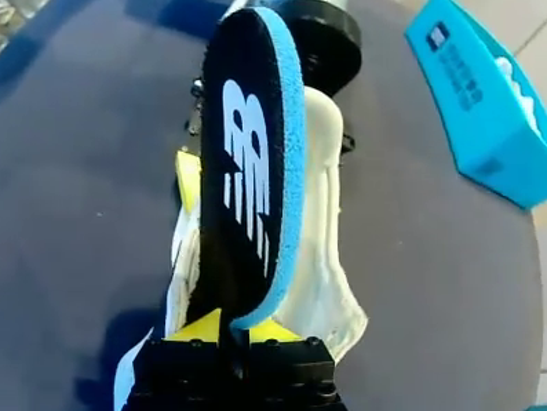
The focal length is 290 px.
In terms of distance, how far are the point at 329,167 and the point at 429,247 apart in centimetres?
20.8

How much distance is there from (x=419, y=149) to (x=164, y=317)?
0.35m

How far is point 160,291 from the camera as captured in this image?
18.7 cm

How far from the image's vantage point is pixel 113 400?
14.4cm

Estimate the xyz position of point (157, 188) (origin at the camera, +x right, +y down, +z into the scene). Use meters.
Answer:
(-0.090, -0.014, 0.213)

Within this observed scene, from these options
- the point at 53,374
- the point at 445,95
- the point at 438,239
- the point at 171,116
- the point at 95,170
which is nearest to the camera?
the point at 53,374

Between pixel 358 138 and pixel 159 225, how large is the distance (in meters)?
0.23

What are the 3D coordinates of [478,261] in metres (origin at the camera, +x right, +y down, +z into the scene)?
(0.284, 0.075, 0.320)

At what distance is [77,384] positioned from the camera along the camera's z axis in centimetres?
13.9

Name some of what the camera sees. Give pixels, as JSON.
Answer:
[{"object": "blue-edged insole", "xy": [251, 141]}]

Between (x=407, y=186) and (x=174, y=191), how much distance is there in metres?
0.25

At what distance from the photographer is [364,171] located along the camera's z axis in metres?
0.29

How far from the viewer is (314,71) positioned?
17.9 centimetres

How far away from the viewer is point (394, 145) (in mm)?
329

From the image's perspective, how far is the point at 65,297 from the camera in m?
0.16

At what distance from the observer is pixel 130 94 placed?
236 mm

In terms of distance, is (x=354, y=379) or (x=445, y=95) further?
(x=445, y=95)

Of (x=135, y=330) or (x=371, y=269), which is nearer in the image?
(x=135, y=330)
